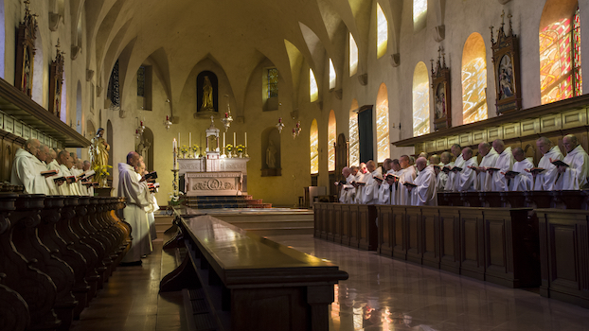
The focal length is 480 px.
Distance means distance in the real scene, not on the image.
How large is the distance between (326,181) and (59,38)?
1153cm

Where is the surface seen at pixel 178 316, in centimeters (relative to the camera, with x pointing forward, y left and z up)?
(357, 87, -113)

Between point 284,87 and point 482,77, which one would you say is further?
point 284,87

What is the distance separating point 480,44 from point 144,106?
17691 mm

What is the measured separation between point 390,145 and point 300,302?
13868 mm

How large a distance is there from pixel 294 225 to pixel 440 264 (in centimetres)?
733

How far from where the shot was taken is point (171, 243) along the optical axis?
23.4ft

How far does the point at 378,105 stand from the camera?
53.5ft

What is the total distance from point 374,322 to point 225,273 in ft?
8.19

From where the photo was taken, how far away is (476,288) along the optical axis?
17.1 ft

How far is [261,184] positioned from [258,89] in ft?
17.0

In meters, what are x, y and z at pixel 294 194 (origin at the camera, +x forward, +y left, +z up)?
(23.81, -0.02, -1.45)

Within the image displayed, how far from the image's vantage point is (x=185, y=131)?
2533 cm

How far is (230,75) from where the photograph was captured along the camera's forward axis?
25312 mm

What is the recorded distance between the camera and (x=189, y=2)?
2153cm

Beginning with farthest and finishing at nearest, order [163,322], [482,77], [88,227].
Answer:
[482,77] → [88,227] → [163,322]

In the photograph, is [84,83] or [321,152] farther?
[321,152]

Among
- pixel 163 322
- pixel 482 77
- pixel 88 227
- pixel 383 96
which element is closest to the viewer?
pixel 163 322

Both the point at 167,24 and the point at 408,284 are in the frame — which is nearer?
the point at 408,284

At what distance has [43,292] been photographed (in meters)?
2.38

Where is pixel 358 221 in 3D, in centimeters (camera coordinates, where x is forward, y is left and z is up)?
(990, -133, -117)

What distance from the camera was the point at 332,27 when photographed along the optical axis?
18.6 m

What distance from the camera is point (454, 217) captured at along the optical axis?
20.8 feet
